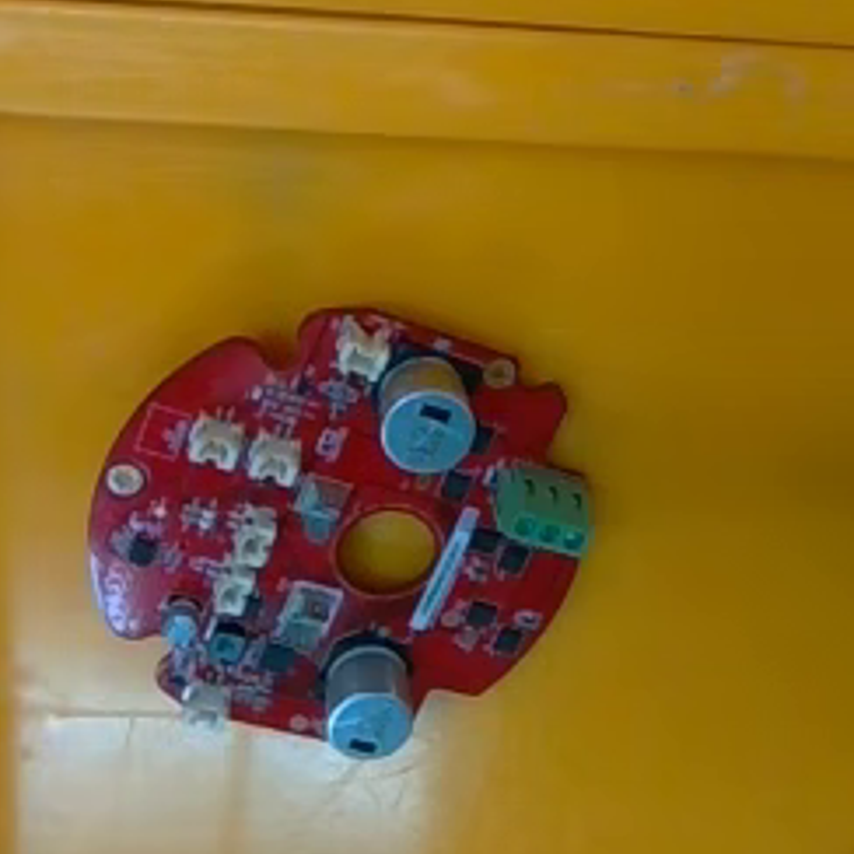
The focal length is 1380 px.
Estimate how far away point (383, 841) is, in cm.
29.5
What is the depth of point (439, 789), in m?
0.291
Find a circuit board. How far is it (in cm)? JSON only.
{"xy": [229, 516], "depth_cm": 25.1}
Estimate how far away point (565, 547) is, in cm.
25.6
